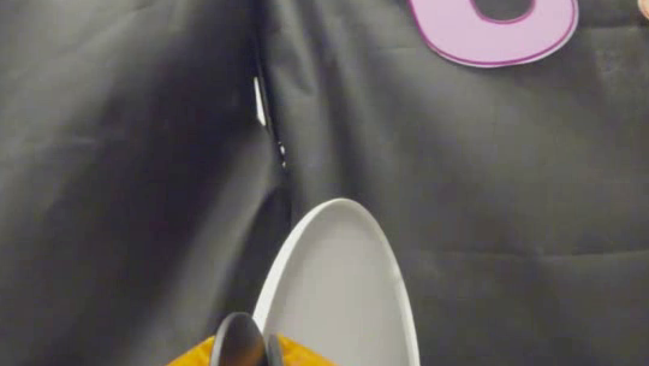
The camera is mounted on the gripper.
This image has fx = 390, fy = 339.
Point (240, 18) to point (409, 142), how far? Use centimetres. No need to be exact.
About 31 centimeters

Guess how far point (240, 18) is from the lens. Use centimetres. No need to be exact.
About 50 centimeters

I need to know if point (244, 234) is closer than 20 centimeters to the camera. Answer yes or no.
No

Could you estimate how far point (113, 169) is from the camera? Use centimetres. No need to be exact.
About 32 centimeters

From the camera, how far is point (7, 285)? Use centimetres. No need to be exact.
About 23 centimeters

If you measured straight from point (523, 17) to point (244, 234) with a ruler, what would you get? Use centimetres. No need to be exact.
About 46 centimeters

